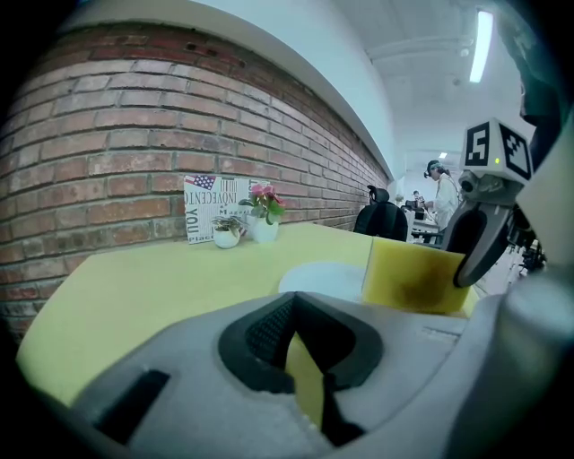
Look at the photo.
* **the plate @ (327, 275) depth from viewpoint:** 20.2 cm
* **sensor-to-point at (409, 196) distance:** 242.2 cm
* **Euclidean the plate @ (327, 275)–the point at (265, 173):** 41.0 cm
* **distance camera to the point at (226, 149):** 35.5 cm
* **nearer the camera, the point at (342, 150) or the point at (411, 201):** the point at (342, 150)
